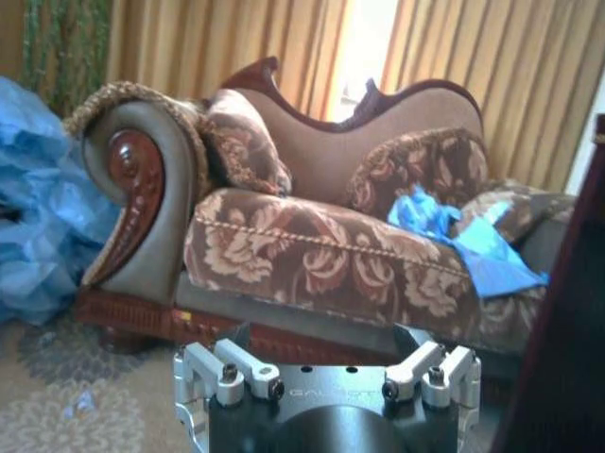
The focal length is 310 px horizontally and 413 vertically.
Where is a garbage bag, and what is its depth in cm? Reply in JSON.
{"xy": [498, 273], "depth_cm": 105.5}
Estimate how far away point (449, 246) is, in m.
1.081
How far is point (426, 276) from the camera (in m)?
0.970
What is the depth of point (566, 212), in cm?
124.3
